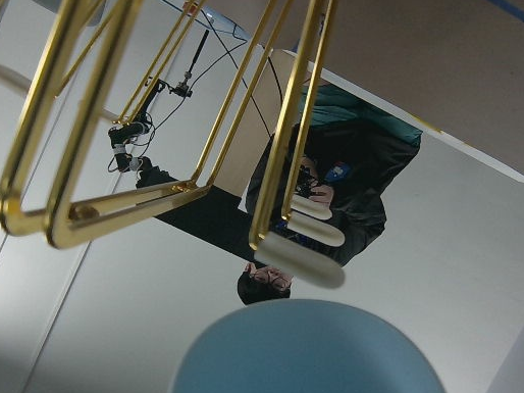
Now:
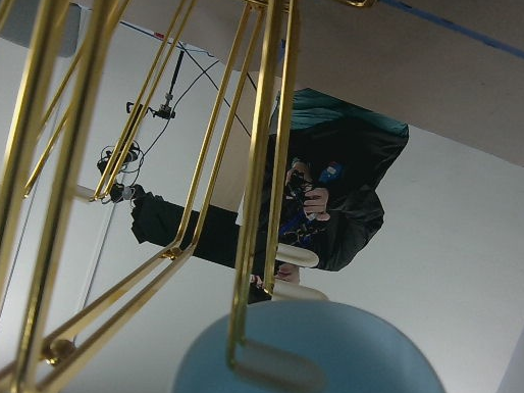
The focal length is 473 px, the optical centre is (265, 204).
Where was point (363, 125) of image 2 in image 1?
[376, 128]
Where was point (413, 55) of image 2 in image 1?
[447, 34]
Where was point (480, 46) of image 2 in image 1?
[517, 25]
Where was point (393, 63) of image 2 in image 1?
[424, 44]
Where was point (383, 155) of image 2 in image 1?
[392, 162]
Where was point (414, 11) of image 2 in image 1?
out of view
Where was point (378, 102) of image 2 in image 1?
[400, 93]
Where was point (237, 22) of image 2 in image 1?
out of view
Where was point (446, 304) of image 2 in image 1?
[433, 321]
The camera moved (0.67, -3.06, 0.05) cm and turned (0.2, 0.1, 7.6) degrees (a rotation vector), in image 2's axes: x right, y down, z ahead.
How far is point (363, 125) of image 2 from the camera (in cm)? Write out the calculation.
Match in image 1: (376, 128)
Lens distortion: small
With the camera's turn undone = (376, 128) rotated by (-0.2, -0.1, -7.6) degrees = (364, 116)
Parallax in y = 116 − 125 = -9 px, too small to triangulate
Estimated depth ≈ 157.0 cm
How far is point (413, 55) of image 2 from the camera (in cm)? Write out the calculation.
Match in image 1: (447, 34)
Lens distortion: small
With the camera's turn undone = (447, 34) rotated by (-0.2, -0.1, -7.6) degrees = (422, 13)
Parallax in y = 13 − 55 = -42 px
Pixels from centre = 13 − 204 = -191 px
Depth = (focal length × move down − pixels from centre × move ahead) / parallax = (473 × (-3.06) − (-191) × 0.05) / (-42) = (-1447.38 − (-9.55)) / (-42) = -1437.83 / (-42) = 34.2 cm
